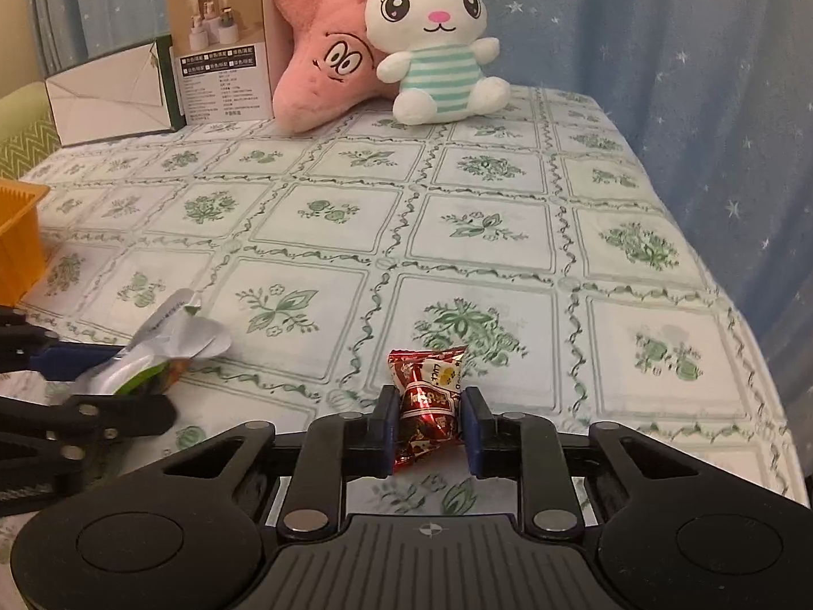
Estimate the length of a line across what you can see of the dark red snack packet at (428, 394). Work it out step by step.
Physical size ≈ 3.6 cm
Edges: (426, 350), (431, 451)
Size in the image = √((431 - 426)² + (451 - 350)²) = 101 px
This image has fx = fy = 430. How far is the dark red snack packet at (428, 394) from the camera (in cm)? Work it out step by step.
Distance from the camera = focal length · physical size / size in the image = 430 · 3.6 / 101 = 15.3 cm
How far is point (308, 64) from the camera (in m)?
0.37
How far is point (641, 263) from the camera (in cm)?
23.6
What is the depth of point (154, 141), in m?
0.41
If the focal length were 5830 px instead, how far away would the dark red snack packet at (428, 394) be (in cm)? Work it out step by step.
Distance from the camera = focal length · physical size / size in the image = 5830 · 3.6 / 101 = 207.8 cm
